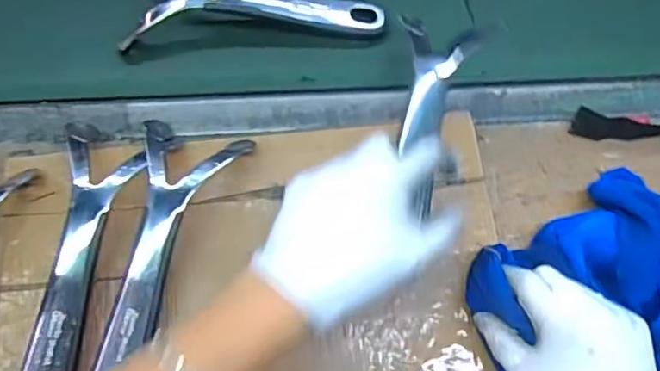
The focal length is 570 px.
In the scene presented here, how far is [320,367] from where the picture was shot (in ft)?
1.33

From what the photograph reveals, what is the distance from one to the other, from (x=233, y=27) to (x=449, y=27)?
18.9 centimetres

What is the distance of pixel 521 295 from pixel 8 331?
35.3cm

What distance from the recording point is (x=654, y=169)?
451mm

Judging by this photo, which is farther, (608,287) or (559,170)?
(559,170)

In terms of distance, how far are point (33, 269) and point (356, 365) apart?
24.1cm

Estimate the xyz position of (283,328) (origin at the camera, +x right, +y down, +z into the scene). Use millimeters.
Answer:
(-25, 79, 321)

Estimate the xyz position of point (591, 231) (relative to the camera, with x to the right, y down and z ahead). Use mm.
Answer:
(186, 32, 397)

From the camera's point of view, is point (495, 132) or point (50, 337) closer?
point (50, 337)

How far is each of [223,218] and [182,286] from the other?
0.182ft

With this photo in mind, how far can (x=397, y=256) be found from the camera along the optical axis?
0.34 metres

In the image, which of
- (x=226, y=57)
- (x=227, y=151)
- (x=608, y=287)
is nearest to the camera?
(x=608, y=287)

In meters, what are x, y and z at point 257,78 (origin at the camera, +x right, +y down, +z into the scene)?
(-0.061, -0.091, 0.482)

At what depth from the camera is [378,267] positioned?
336mm

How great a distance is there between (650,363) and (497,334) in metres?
0.09

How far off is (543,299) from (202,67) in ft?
1.07

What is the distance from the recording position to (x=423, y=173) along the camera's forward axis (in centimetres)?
35.1

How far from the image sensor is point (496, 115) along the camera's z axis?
46.0cm

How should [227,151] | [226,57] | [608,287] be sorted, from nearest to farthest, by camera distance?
[608,287] < [227,151] < [226,57]

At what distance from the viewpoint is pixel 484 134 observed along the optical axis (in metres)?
0.46

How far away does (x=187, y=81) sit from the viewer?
1.585 feet

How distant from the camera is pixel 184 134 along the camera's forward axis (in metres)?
0.46
